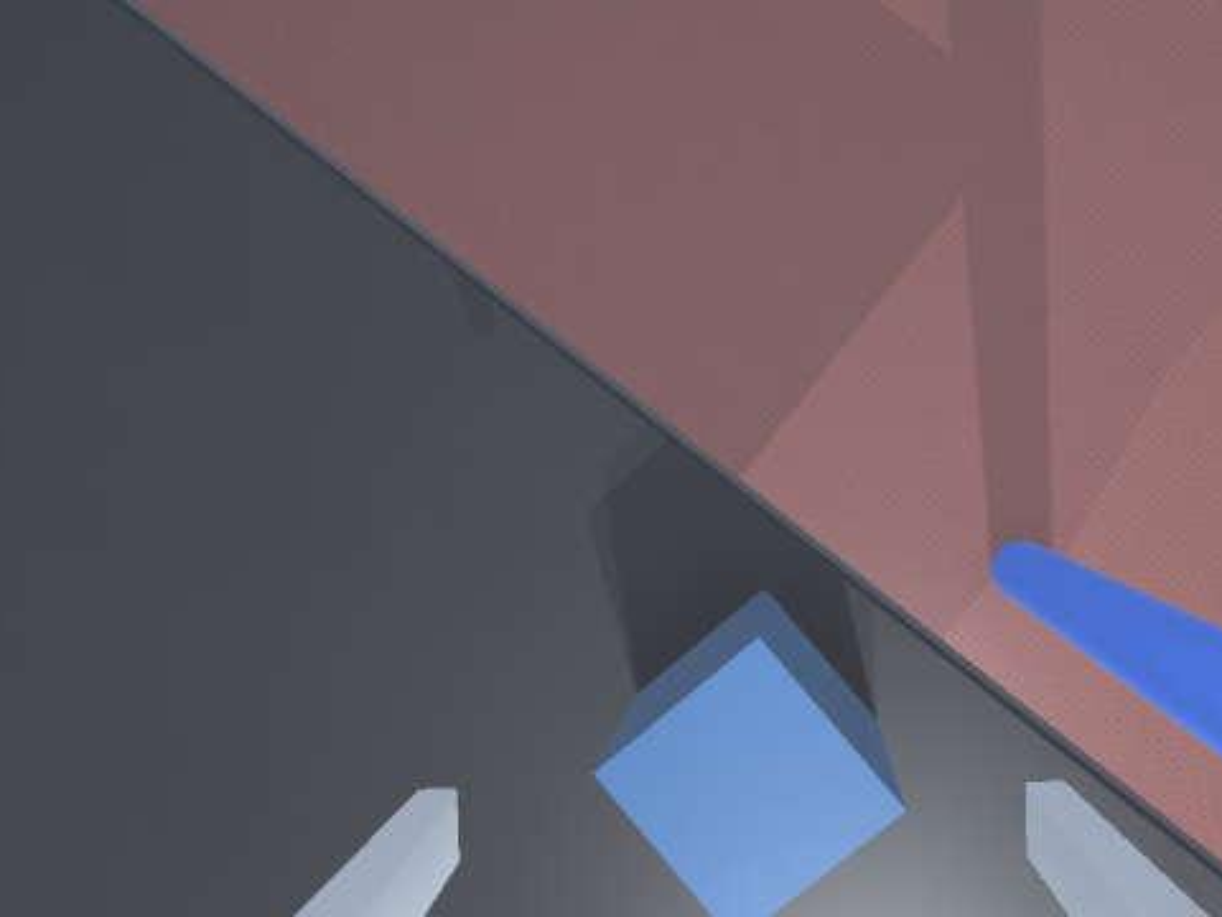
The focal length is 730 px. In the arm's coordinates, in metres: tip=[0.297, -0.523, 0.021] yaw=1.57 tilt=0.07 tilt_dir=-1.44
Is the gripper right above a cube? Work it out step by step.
Cube: pixel (752, 765)
Where the gripper would land: (750, 730)
Error right in the picture ≈ 0.001 m
Error up in the picture ≈ -0.008 m
Picture right, in the arm's axes = (cos(yaw), sin(yaw)) = (cos(1.57), sin(1.57)) = (0.001, 1.000)
Picture up, in the arm's axes = (-sin(yaw), cos(yaw)) = (-1.000, 0.001)
Move = error right * picture right + error up * picture up = 0.001 * (0.001, 1.000) + (-0.008) * (-1.000, 0.001) = (0.008, 0.001) m
Target = tip + move = (0.297, -0.523) + (0.008, 0.001) = (0.305, -0.522) m
Length of the move = sqrt(0.008^2 + 0.001^2) = 0.008 m
Lined up (within 0.02 m)? 0.008 < 0.02, so yes
